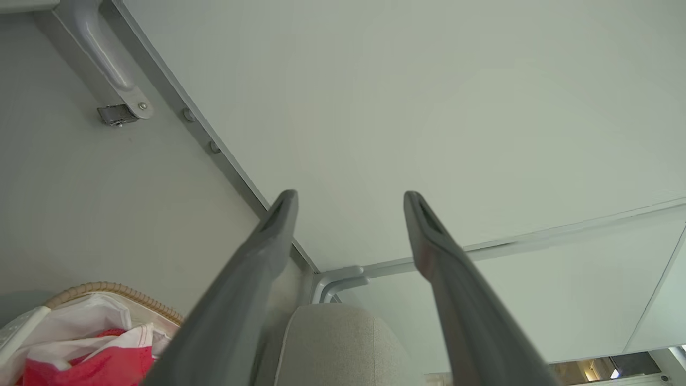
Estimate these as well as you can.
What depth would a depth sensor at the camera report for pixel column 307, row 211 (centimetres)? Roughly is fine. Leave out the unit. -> 77
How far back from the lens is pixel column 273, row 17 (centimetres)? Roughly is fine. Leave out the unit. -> 48
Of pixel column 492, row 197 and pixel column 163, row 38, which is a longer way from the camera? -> pixel column 492, row 197
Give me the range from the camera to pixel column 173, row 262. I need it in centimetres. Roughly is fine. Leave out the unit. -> 53
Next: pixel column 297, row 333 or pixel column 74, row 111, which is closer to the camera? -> pixel column 74, row 111
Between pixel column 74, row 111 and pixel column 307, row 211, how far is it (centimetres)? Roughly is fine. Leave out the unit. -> 54
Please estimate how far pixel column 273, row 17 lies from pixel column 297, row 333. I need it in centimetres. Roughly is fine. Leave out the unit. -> 68
